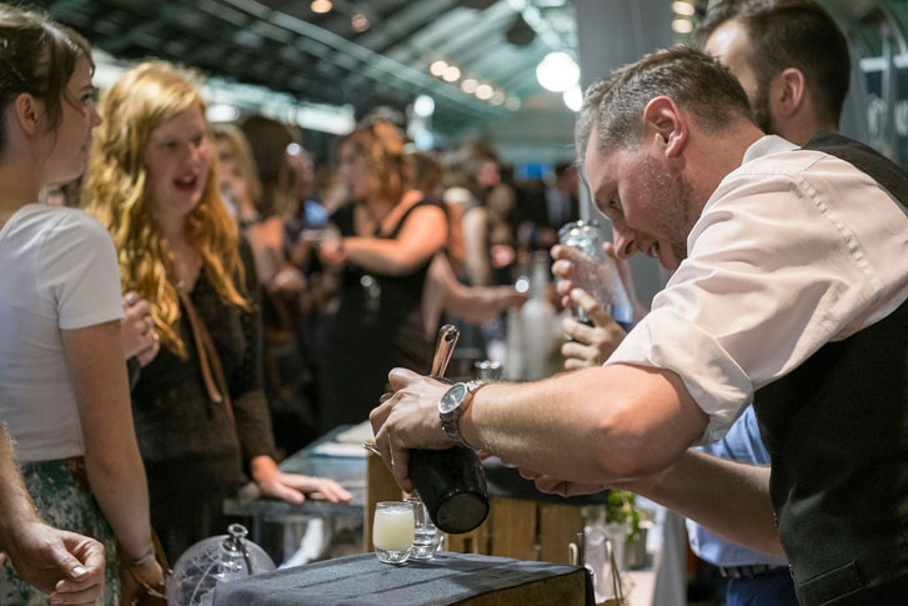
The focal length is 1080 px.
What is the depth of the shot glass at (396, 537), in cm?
149.3
